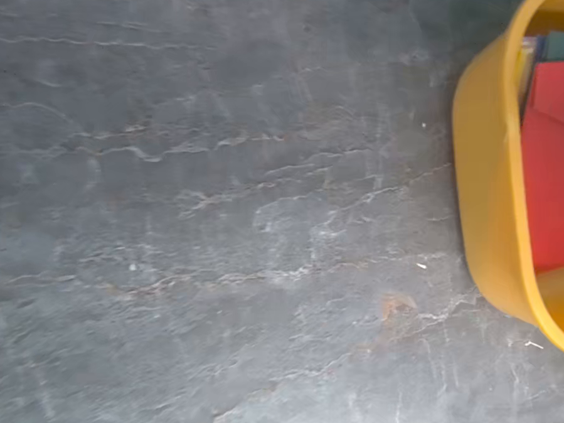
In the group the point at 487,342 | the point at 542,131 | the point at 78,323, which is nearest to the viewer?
the point at 542,131

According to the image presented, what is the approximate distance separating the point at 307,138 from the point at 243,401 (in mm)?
119

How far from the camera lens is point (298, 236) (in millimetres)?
208

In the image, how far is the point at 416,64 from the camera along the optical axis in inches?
8.64

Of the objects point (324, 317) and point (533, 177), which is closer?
point (533, 177)

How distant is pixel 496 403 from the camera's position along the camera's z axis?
222 millimetres

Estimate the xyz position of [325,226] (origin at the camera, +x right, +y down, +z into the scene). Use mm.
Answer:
(22, 7, 210)

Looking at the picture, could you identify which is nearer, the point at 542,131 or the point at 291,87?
the point at 542,131

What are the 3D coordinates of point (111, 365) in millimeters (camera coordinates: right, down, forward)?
(-67, 60, 195)

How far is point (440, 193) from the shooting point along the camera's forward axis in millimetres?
220

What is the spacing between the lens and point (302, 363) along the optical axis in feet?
0.678

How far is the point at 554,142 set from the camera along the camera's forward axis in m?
0.168

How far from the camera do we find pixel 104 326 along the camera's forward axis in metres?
0.195

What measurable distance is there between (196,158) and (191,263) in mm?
43

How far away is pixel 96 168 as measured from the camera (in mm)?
196

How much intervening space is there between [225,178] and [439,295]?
125 mm

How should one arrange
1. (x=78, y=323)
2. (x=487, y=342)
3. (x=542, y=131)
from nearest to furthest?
1. (x=542, y=131)
2. (x=78, y=323)
3. (x=487, y=342)

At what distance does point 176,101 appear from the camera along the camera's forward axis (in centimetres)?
20.1

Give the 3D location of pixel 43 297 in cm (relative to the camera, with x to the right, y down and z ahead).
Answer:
(-9.0, 3.2, 19.2)

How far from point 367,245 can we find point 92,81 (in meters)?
0.137

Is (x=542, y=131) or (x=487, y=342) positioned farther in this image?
(x=487, y=342)

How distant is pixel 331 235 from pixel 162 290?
0.255 feet

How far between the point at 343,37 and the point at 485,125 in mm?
83
